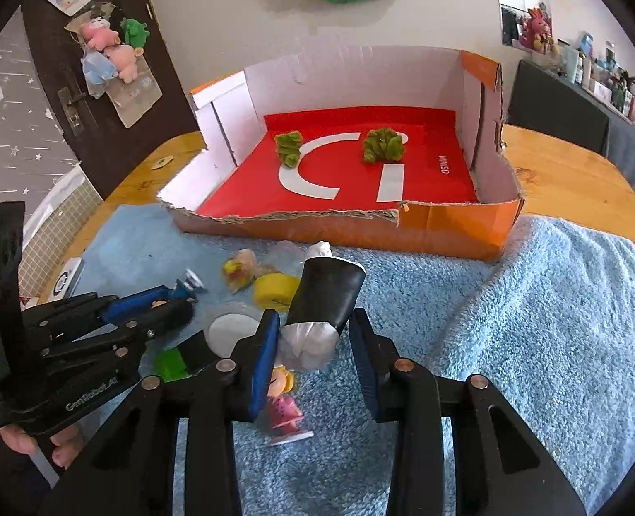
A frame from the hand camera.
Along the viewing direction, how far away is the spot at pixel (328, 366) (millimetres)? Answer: I'd estimate 128 mm.
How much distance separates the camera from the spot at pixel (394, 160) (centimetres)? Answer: About 23.0 cm.
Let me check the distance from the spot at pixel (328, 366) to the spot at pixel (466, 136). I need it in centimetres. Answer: That's roughly 25.4 cm.
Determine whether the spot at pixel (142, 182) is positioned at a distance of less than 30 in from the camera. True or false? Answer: True.
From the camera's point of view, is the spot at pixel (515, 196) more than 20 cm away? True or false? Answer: False.
